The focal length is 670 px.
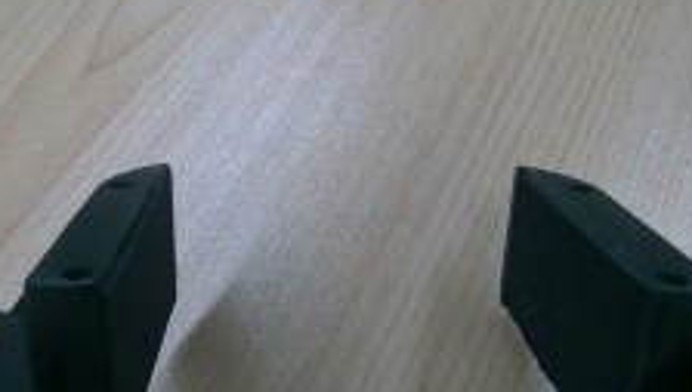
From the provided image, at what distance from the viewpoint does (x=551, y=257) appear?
86mm

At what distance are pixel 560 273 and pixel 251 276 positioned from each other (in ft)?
0.175

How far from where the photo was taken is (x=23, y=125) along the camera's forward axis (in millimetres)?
131

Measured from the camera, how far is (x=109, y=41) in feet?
0.464

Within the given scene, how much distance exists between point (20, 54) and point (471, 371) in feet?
0.369

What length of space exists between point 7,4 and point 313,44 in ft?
0.237

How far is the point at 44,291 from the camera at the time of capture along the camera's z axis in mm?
66

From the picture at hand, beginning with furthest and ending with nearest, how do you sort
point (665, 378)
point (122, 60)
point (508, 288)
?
point (122, 60) → point (508, 288) → point (665, 378)

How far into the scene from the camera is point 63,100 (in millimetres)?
134

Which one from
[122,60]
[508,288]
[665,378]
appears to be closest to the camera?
[665,378]

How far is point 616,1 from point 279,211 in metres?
0.086

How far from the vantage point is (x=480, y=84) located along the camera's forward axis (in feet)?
0.448

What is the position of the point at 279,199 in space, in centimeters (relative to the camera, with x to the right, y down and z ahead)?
(-1.3, 0.1, 12.3)

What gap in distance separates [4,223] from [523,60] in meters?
0.107

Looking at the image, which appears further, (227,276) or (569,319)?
(227,276)

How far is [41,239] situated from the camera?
0.390 feet

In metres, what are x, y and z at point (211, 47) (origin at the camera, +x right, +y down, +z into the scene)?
(-0.029, -0.032, 0.141)

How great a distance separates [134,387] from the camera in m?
0.077

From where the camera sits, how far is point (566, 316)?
0.276 ft

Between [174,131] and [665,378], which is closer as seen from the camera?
[665,378]

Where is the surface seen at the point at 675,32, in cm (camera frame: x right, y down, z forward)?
(6.7, -3.4, 14.3)

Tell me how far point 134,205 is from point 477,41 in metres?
0.086
